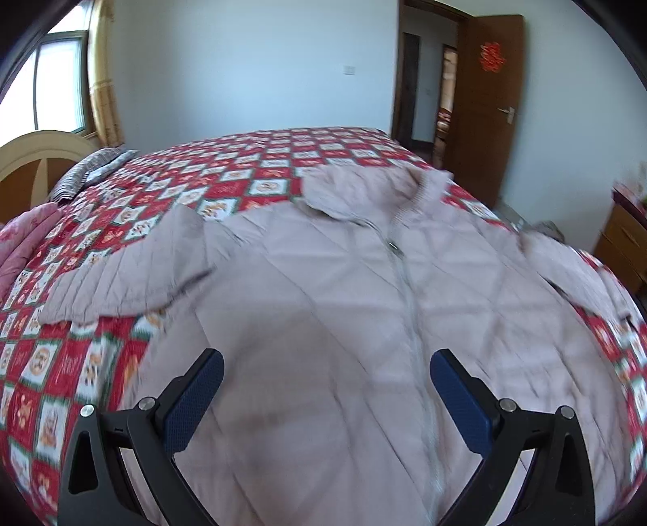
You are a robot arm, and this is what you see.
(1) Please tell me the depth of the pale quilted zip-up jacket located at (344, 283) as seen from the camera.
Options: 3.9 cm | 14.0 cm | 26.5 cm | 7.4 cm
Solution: 26.5 cm
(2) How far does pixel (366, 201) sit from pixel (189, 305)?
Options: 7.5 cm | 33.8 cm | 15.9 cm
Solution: 33.8 cm
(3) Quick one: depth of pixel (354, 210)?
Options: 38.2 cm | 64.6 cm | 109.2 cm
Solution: 38.2 cm
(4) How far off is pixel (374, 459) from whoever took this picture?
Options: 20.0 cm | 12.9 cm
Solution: 12.9 cm
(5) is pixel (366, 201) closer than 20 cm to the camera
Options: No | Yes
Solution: No
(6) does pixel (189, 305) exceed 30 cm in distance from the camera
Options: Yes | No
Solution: No
